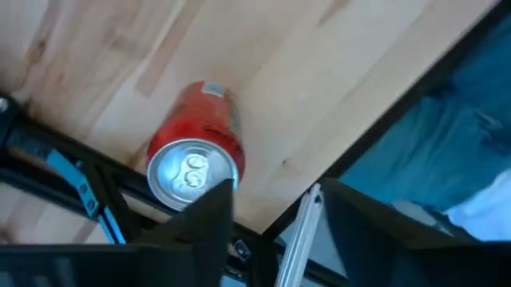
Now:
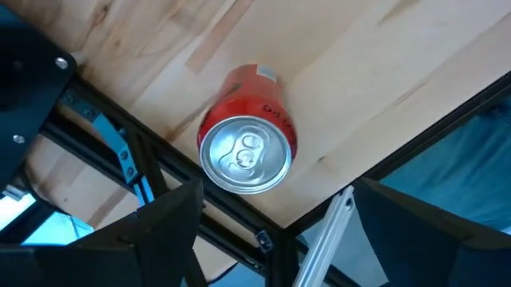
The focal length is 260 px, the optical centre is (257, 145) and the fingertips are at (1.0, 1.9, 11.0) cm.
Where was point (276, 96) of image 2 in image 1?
[220, 113]
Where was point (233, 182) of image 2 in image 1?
[187, 203]
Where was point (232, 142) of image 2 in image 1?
[179, 164]
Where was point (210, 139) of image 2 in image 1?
[156, 165]
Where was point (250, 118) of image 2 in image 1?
[191, 140]
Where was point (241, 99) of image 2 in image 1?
[182, 122]
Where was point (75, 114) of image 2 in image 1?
[26, 154]
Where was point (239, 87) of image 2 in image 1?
[184, 108]
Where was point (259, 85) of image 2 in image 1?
[203, 104]
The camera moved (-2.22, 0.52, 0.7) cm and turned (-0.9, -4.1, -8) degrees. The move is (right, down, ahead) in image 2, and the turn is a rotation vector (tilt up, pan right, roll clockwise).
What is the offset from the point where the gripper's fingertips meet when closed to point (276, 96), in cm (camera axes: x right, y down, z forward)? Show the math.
Match in image 1: (220, 113)
Lens distortion: small
Corrected for the turn = (220, 113) rotated by (0.9, 4.1, 8) degrees = (244, 106)
Parallax in x = 244 - 276 = -32 px
Pixels from centre = 244 - 257 = -13 px
Depth = (focal length * move right - pixels from centre * move ahead) / parallax = (260 * (-2.22) - (-13) * 0.7) / (-32) = (-577.2 - (-9.1)) / (-32) = -568.1 / (-32) = 17.8 cm
Right of the camera = (x - centre x) * depth / focal length = (276 - 257) * 17.8 / 260 = 1.3 cm
Down from the camera = (y - centre y) * depth / focal length = (96 - 145) * 17.8 / 260 = -3.4 cm
From the fingertips = (right, down, depth) - fingertips = (1.3, -3.4, 17.8) - (1.0, 1.9, 11.0) = (0.3, -5.3, 6.8) cm
Between the fingers? no
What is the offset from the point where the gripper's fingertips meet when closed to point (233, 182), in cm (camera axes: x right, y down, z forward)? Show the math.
Match in image 1: (187, 203)
Lens distortion: small
Corrected for the turn = (187, 203) rotated by (0.9, 4.1, 8) degrees = (200, 189)
Parallax in x = 200 - 233 = -33 px
Pixels from centre = 200 - 257 = -57 px
Depth = (focal length * move right - pixels from centre * move ahead) / parallax = (260 * (-2.22) - (-57) * 0.7) / (-33) = (-577.2 - (-39.9)) / (-33) = -537.3 / (-33) = 16.3 cm
Right of the camera = (x - centre x) * depth / focal length = (233 - 257) * 16.3 / 260 = -1.5 cm
Down from the camera = (y - centre y) * depth / focal length = (182 - 145) * 16.3 / 260 = 2.3 cm
From the fingertips = (right, down, depth) - fingertips = (-1.5, 2.3, 16.3) - (1.0, 1.9, 11.0) = (-2.5, 0.4, 5.3) cm
Between the fingers? no
